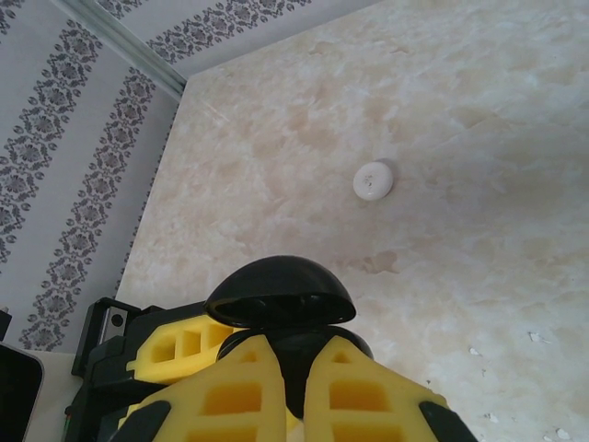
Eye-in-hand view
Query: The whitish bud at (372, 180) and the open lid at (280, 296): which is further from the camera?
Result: The whitish bud is more distant.
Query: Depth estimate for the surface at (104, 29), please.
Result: 73.1 cm or so.
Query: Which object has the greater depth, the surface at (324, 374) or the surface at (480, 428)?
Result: The surface at (480, 428) is the farther one.
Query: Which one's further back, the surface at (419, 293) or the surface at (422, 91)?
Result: the surface at (422, 91)
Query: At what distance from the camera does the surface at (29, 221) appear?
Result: Maybe 63.1 cm.
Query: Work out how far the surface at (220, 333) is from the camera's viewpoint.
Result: I'd estimate 13.3 cm.
